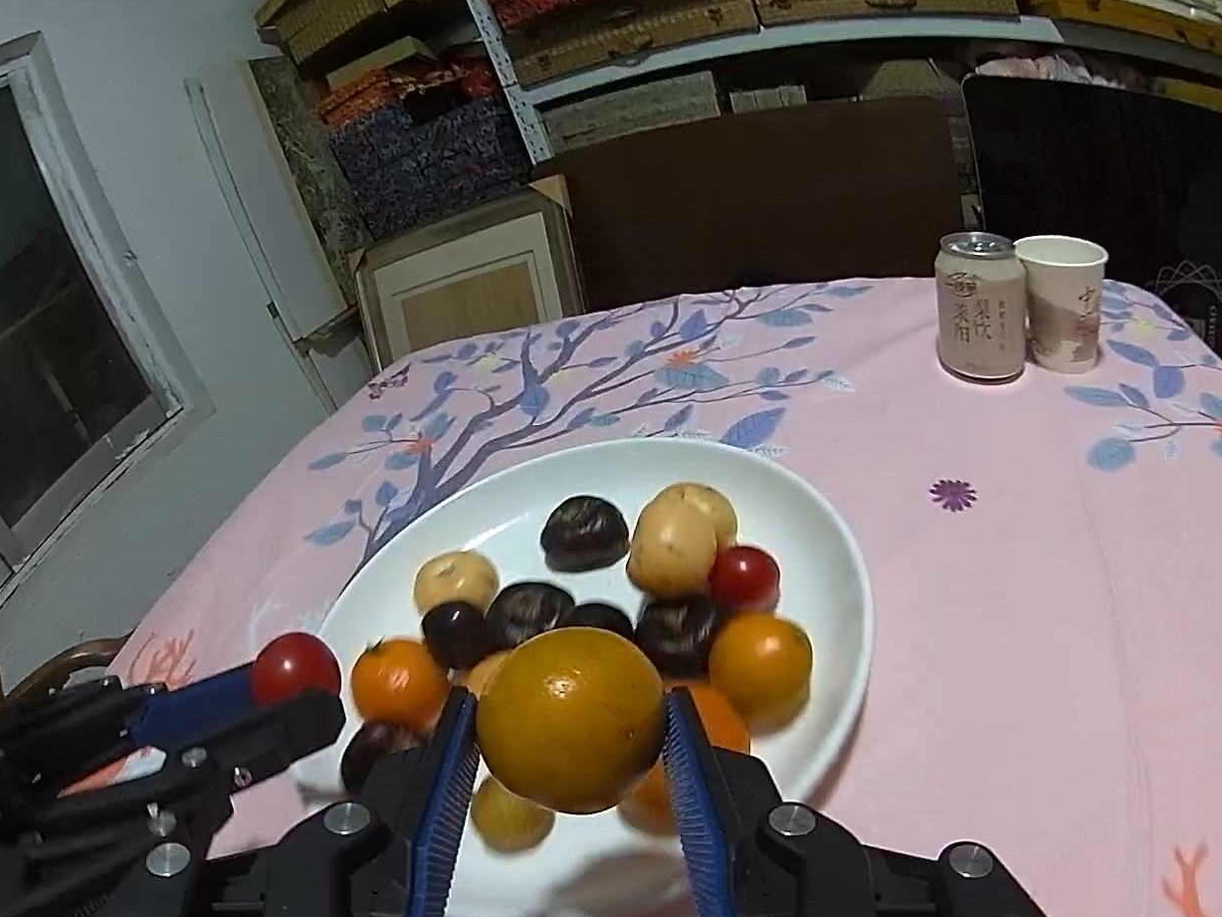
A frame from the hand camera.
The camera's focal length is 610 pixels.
I'd like to know the width of the yellow-orange fruit.
Answer:
3.5 cm
How far does the camera sit from the yellow-orange fruit?
Answer:
10.2 cm
